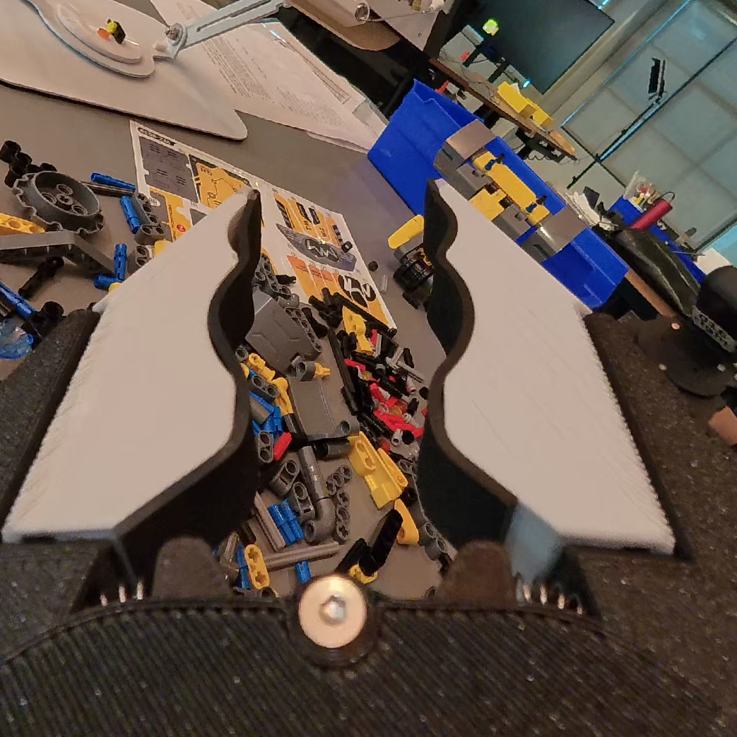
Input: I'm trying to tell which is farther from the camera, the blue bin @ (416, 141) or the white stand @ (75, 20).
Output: the blue bin
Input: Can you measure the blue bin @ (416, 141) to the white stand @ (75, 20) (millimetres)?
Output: 357 millimetres
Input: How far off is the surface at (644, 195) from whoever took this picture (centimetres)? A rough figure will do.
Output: 246 centimetres
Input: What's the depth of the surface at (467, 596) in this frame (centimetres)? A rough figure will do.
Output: 6 centimetres
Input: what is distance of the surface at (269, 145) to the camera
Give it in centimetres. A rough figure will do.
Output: 47 centimetres
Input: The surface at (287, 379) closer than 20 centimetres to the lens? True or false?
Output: false
